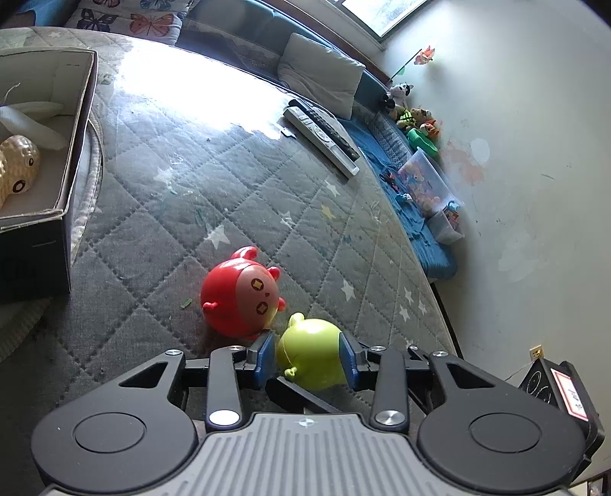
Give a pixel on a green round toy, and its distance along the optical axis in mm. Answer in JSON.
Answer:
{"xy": [311, 358], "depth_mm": 156}

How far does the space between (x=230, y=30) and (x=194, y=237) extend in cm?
169.5

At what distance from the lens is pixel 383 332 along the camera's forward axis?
0.978 feet

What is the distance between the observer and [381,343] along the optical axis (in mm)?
287

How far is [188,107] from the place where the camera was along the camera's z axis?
0.275 meters

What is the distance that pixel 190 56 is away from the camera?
0.342 meters

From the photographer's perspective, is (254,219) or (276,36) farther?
(276,36)

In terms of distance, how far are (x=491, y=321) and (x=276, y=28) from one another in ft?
7.528

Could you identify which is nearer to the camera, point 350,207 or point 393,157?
point 350,207

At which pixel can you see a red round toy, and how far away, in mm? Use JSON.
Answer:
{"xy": [236, 301], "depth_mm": 149}

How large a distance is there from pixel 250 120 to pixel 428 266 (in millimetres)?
1265

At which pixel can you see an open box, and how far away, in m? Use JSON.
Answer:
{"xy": [82, 133], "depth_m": 0.098}

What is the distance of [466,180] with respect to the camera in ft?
5.562

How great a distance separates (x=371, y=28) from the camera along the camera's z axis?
6.574 feet

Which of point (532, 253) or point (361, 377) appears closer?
point (361, 377)

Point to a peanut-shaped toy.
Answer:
[17, 171]

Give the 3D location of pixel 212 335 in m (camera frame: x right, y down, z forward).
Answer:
(-0.063, 0.044, 0.176)

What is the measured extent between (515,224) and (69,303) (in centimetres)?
200.4

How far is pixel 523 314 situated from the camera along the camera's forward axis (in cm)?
139.2

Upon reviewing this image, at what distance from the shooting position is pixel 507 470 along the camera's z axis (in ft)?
0.115

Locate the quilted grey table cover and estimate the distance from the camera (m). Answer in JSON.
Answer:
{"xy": [236, 183], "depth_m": 0.265}

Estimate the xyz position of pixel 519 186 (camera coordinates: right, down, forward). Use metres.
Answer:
(1.375, -0.530, 1.414)
